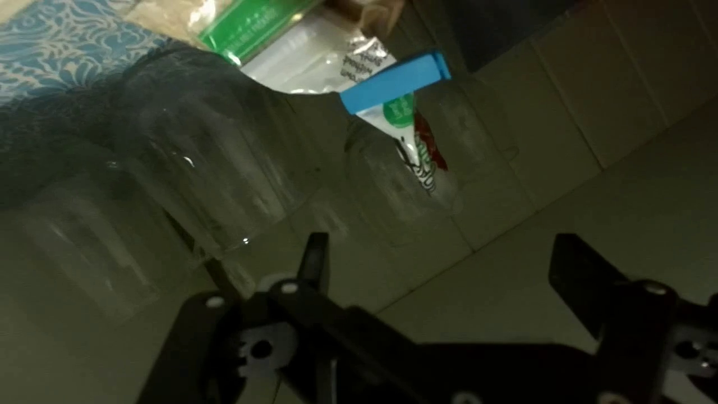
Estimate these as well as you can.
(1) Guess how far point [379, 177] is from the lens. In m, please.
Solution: 0.338
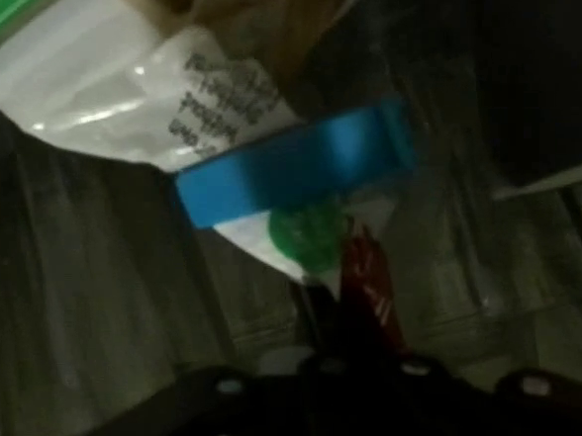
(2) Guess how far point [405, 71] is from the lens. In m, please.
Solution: 0.315
